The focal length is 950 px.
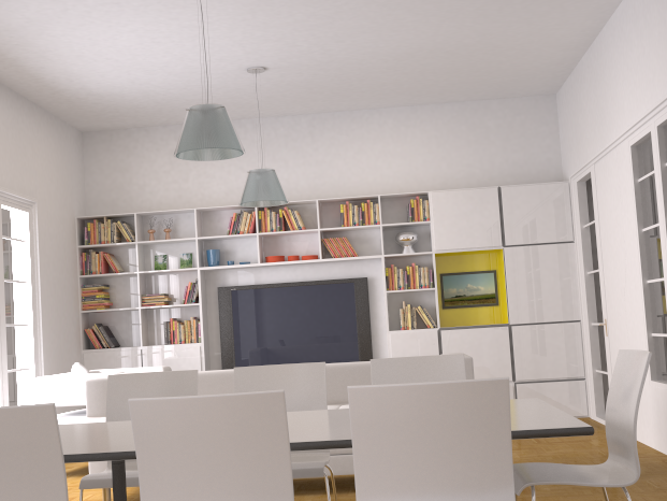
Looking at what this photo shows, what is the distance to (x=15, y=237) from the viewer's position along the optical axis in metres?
8.84

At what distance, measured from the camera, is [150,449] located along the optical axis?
9.41 ft

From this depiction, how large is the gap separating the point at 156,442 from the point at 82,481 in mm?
1718

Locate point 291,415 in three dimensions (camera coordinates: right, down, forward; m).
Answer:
(-0.19, 0.73, 4.23)

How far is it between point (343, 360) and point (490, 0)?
4.48 metres

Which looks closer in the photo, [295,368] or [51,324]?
[295,368]

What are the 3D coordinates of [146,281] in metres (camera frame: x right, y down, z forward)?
(-2.10, 0.34, 10.63)

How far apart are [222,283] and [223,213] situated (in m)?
0.78

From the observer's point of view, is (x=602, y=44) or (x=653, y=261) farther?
(x=602, y=44)

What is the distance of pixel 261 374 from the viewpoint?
488 cm

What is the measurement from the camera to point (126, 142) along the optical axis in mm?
10856

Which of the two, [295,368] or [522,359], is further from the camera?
[522,359]

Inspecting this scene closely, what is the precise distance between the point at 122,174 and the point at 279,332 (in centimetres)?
256

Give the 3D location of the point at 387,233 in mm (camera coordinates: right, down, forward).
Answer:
(590, -183, 10498)

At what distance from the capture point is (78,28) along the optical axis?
7.29 metres

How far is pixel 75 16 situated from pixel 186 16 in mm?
812

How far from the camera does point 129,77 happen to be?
8762 millimetres

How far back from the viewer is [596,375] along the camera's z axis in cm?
958

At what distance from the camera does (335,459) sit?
6288mm

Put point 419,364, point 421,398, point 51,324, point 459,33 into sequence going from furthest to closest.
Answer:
point 51,324
point 459,33
point 419,364
point 421,398

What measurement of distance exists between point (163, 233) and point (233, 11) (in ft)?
13.2

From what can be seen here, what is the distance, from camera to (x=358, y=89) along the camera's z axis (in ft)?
32.1

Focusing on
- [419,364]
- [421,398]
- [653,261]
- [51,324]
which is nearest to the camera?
[421,398]
